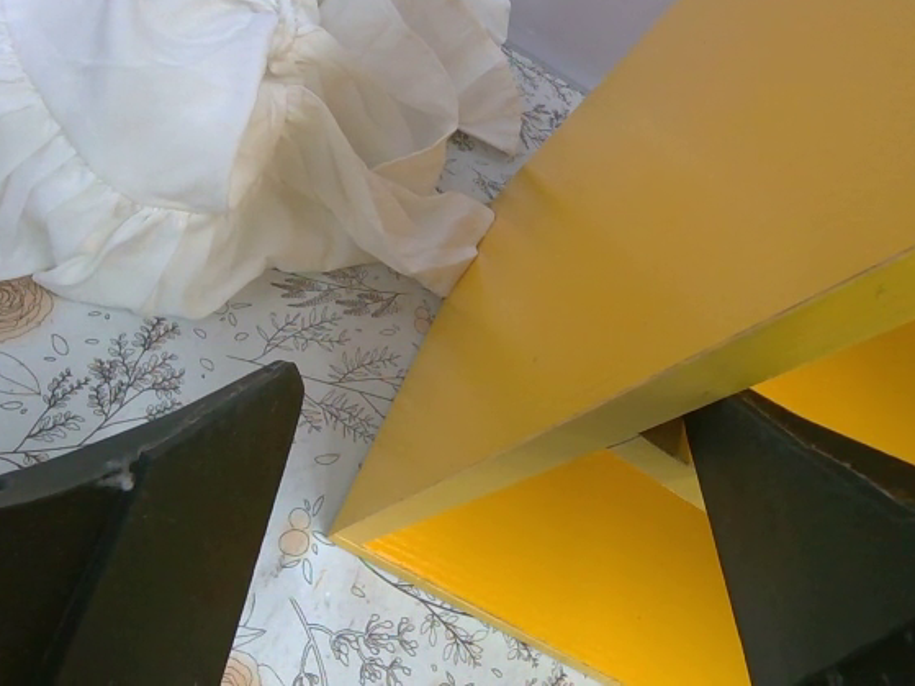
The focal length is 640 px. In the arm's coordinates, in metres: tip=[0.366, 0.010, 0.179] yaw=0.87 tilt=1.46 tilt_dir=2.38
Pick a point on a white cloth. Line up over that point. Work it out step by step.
White cloth: pixel (225, 87)
Spot straight below the gripper: (285, 525)
Error right in the picture ~ -0.074 m
Error up in the picture ~ 0.131 m
Picture right, in the arm's axes = (cos(yaw), sin(yaw)) = (cos(0.87), sin(0.87)) = (0.645, 0.764)
Picture up, in the arm's axes = (-sin(yaw), cos(yaw)) = (-0.764, 0.645)
Move = error right * picture right + error up * picture up = -0.074 * (0.645, 0.764) + 0.131 * (-0.764, 0.645) = (-0.148, 0.028) m
Goal = tip + move = (0.366, 0.010) + (-0.148, 0.028) = (0.218, 0.038) m
Distance to move = sqrt((-0.148)**2 + 0.028**2) = 0.151 m
Lined up to begin with (within 0.02 m)? 0.151 >= 0.02, so no
